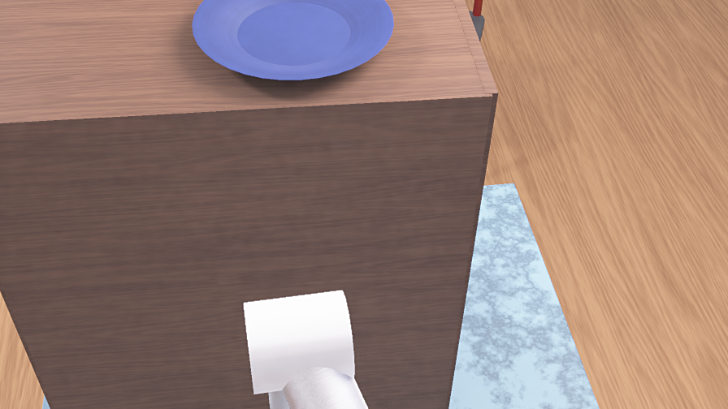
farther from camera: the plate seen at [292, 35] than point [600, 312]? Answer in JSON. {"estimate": false}
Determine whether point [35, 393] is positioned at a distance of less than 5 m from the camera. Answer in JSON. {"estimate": true}
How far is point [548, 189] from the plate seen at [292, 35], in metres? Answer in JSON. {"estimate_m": 2.19}
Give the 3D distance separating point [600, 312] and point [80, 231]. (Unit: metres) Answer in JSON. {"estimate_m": 1.98}
